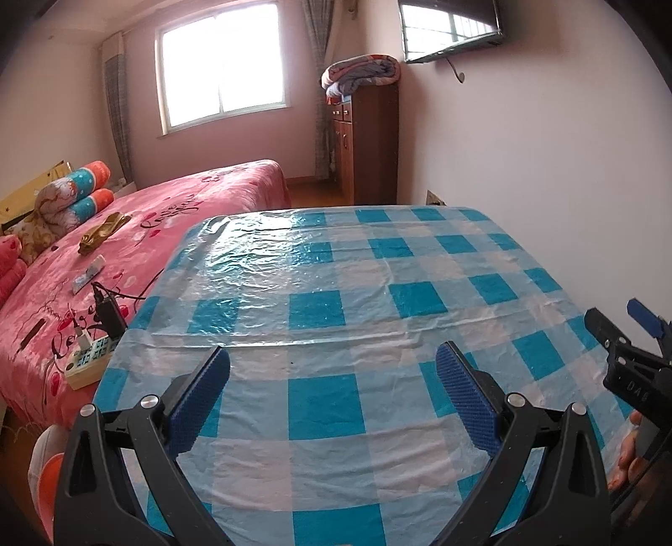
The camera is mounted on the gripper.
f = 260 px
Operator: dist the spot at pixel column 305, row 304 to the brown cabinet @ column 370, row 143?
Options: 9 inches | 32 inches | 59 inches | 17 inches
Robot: 59 inches
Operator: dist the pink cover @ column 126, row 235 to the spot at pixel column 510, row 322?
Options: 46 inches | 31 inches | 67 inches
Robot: 46 inches
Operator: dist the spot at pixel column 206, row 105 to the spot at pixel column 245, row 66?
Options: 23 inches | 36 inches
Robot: 23 inches
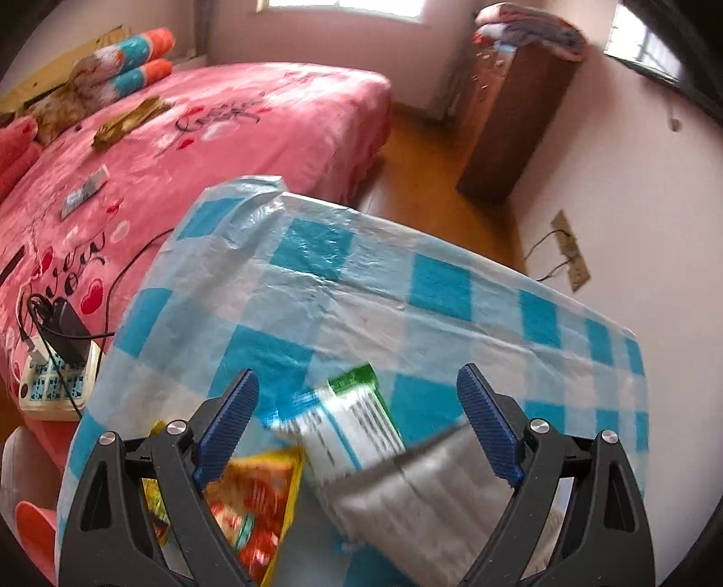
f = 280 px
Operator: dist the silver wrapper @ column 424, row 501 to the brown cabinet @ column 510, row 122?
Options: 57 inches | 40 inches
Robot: 57 inches
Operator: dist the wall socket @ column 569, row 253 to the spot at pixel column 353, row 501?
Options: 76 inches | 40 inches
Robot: 40 inches
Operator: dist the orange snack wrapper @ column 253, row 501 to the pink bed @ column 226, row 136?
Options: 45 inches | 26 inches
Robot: 26 inches
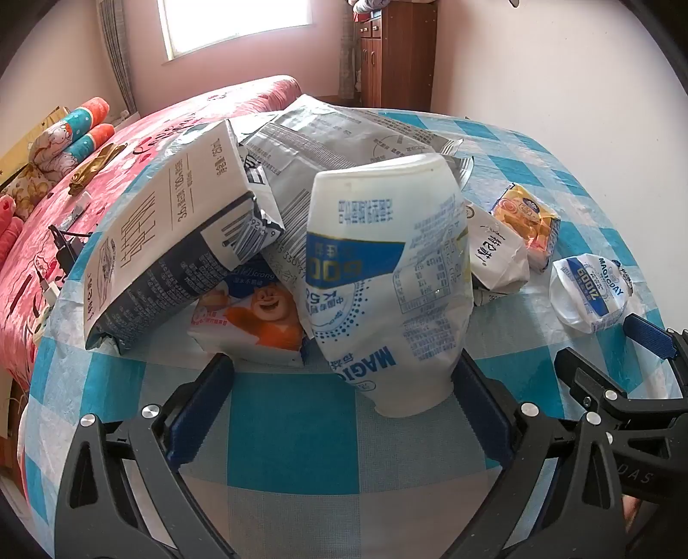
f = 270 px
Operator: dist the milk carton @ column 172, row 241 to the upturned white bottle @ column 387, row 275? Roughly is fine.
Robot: 3 inches
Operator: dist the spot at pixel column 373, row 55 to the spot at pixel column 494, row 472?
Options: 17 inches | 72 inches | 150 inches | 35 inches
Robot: 72 inches
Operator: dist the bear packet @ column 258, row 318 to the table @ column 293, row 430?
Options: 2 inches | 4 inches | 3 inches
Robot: 2 inches
